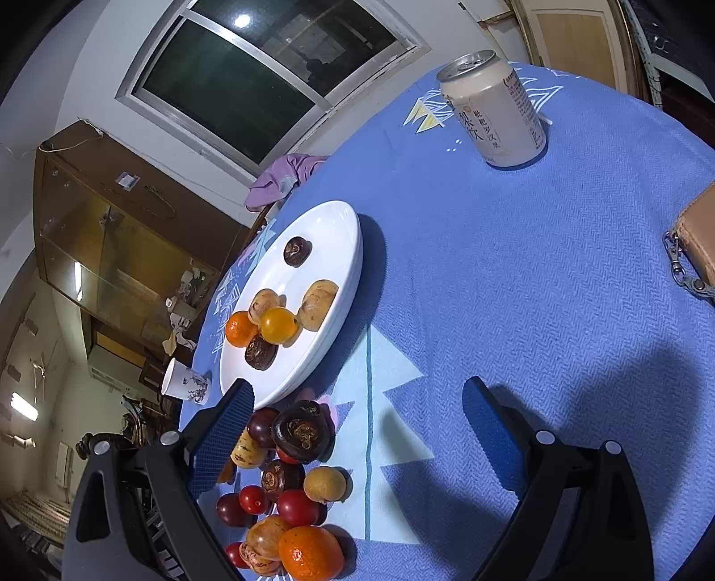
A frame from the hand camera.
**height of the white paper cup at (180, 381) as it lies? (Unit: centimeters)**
7.6cm

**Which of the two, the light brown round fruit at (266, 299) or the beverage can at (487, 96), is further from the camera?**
the light brown round fruit

